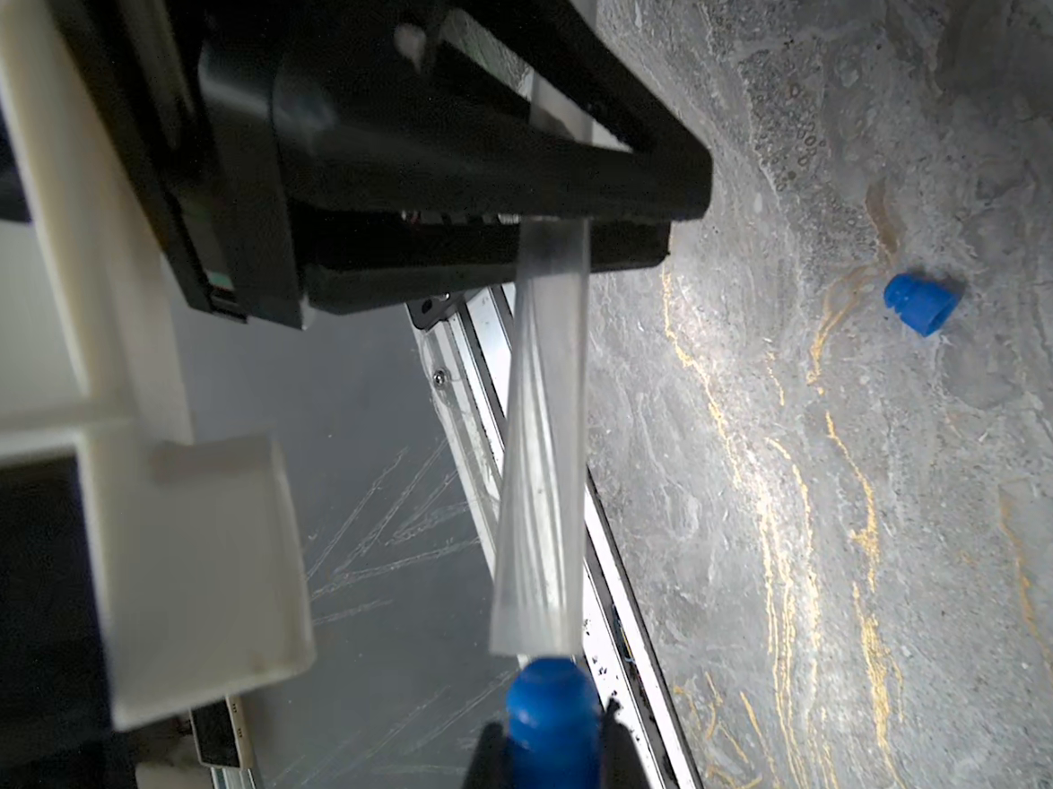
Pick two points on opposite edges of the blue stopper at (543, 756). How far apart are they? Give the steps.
True size: about 1.2 cm
Edges: (511, 759), (598, 753)
Size in pixels = sqrt((598 - 511)^2 + (759 - 753)^2) = 87 px
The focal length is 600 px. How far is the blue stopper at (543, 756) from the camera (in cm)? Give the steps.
Depth = focal length * true size / size in pixels = 600 * 1.2 / 87 = 8.3 cm
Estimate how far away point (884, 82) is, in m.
0.223
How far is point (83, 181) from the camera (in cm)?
7.2
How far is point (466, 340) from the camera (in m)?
0.362
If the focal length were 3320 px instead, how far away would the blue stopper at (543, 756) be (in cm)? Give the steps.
Depth = focal length * true size / size in pixels = 3320 * 1.2 / 87 = 45.8 cm
